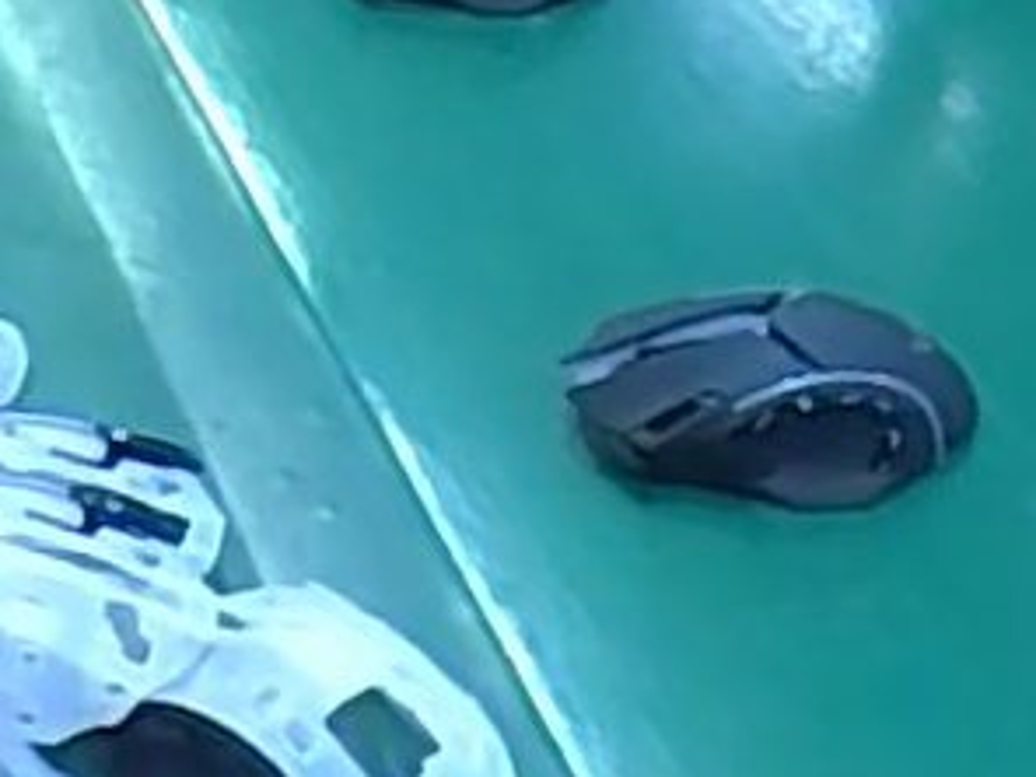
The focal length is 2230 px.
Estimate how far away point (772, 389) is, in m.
0.617
